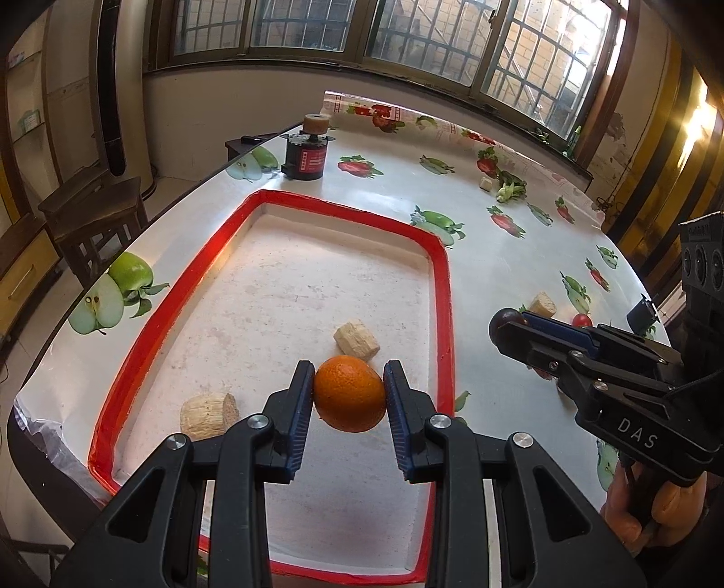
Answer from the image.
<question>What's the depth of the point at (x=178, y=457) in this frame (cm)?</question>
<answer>5.8 cm</answer>
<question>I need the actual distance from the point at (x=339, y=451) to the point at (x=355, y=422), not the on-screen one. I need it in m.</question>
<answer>0.067 m</answer>
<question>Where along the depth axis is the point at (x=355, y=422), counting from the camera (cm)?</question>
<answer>10.7 cm</answer>
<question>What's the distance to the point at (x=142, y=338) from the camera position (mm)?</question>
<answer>144 mm</answer>
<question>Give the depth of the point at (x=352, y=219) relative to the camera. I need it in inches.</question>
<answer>11.1 in</answer>
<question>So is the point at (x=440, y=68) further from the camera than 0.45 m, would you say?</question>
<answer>yes</answer>
